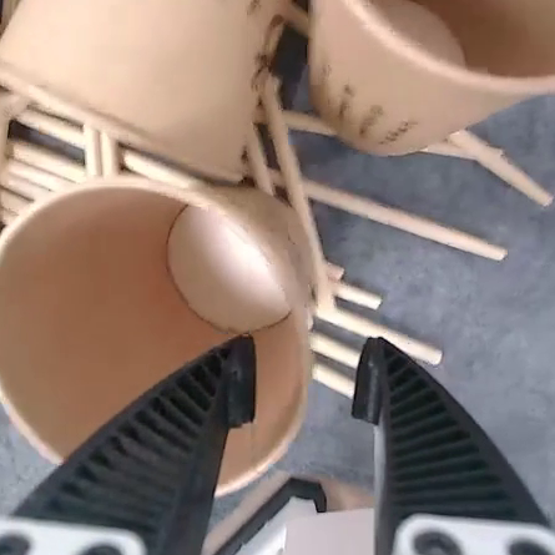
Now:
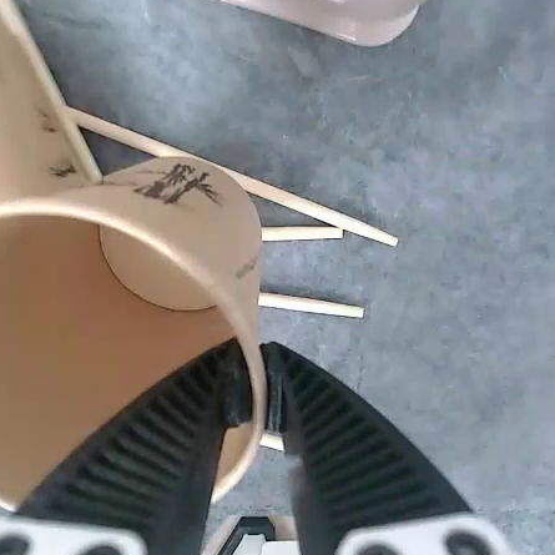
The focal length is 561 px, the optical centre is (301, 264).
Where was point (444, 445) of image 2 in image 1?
[549, 436]
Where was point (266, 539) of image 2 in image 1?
[316, 509]
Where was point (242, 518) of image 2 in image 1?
[291, 478]
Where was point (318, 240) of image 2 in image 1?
[464, 161]
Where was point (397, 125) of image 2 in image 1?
out of view
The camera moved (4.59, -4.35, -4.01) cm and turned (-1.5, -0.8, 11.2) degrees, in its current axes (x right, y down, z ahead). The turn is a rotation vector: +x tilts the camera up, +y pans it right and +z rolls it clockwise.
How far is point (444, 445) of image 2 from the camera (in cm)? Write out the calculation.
Same point in image 1: (549, 436)
Lens distortion: small
With the camera's turn undone = (549, 436) rotated by (1.5, 0.8, -11.2) degrees = (584, 369)
Shift in x = 584 - 444 = 140 px
Pixels from centre = 584 - 301 = 283 px
Depth = (focal length * move right - pixels from centre * move ahead) / shift = (561 * 4.59 - 283 * (-4.01)) / 140 = (2574.99 - (-1134.83)) / 140 = 3709.82 / 140 = 26.5 cm
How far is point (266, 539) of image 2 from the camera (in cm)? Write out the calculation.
Same point in image 1: (316, 509)
Lens distortion: small
With the camera's turn undone = (316, 509) rotated by (1.5, 0.8, -11.2) degrees = (369, 484)
Shift in x = 369 - 266 = 103 px
Pixels from centre = 369 - 301 = 68 px
Depth = (focal length * move right - pixels from centre * move ahead) / shift = (561 * 4.59 - 68 * (-4.01)) / 103 = (2574.99 - (-272.68)) / 103 = 2847.67 / 103 = 27.6 cm
